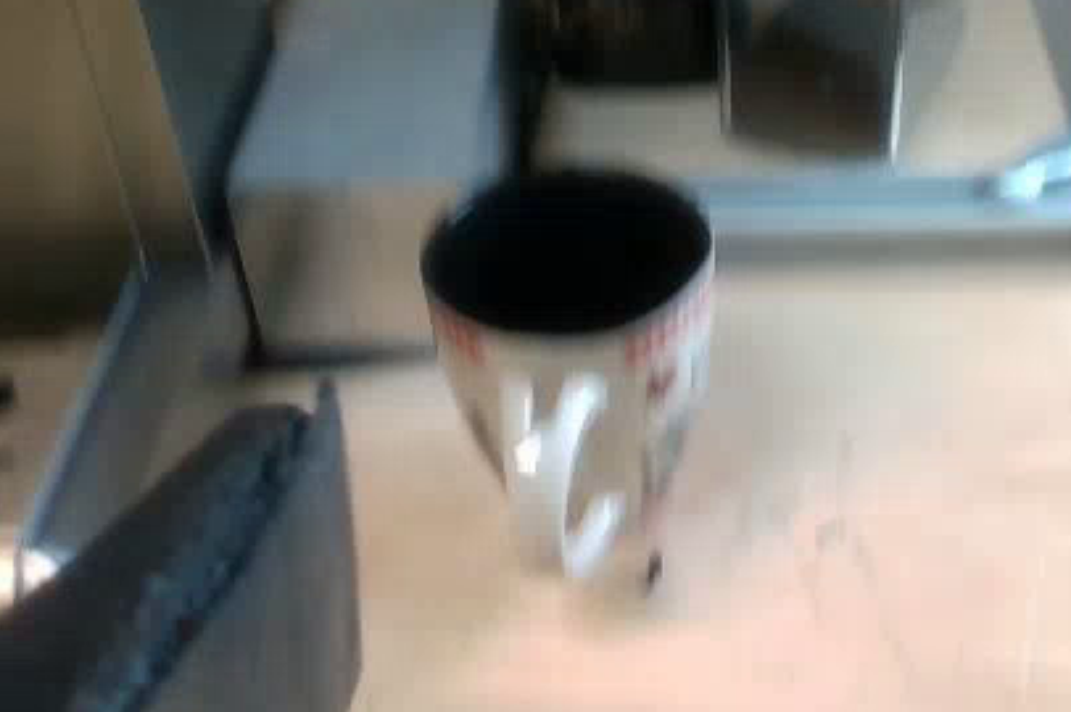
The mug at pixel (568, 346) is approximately 7 centimeters in width.
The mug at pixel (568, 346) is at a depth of 42 centimeters.
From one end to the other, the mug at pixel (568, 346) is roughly 12 centimeters.
